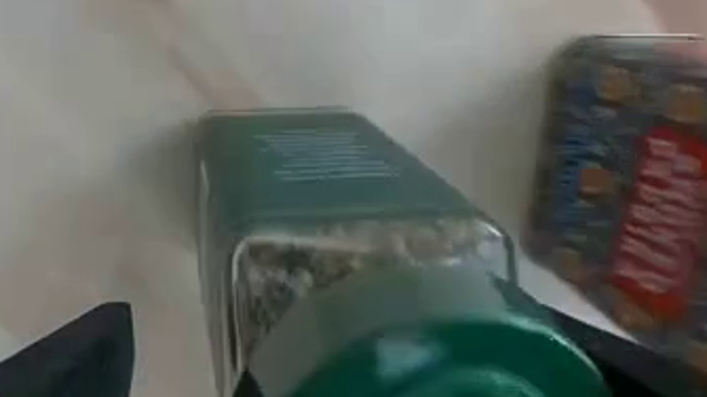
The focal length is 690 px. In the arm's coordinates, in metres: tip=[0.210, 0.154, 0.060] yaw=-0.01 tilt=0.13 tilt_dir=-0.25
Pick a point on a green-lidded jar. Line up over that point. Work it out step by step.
Green-lidded jar: at (387, 362)
Spot straight below the gripper: (329, 330)
Offset right in the picture ≈ -0.003 m
Offset up in the picture ≈ 0.020 m (measured parallel to the ground, though from here the point appears below the landing spot)
Picture right, in the arm's axes = (cos(yaw), sin(yaw)) = (cos(-0.01), sin(-0.01)) = (1.000, -0.010)
Picture up, in the arm's axes = (-sin(yaw), cos(yaw)) = (0.010, 1.000)
Move = offset right × picture right + offset up × picture up = -0.003 × (1.000, -0.010) + 0.020 × (0.010, 1.000) = (-0.003, 0.020) m
Goal = tip + move = (0.210, 0.154) + (-0.003, 0.020) = (0.207, 0.174) m
Length of the move = √((-0.003)² + 0.020²) = 0.02022 m
Already lined up (within 0.02 m)? 0.02022 ≥ 0.02, so no
